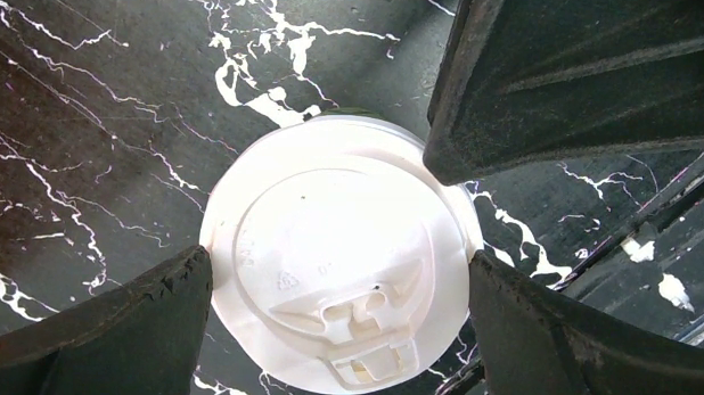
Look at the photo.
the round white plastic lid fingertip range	0.7 cm
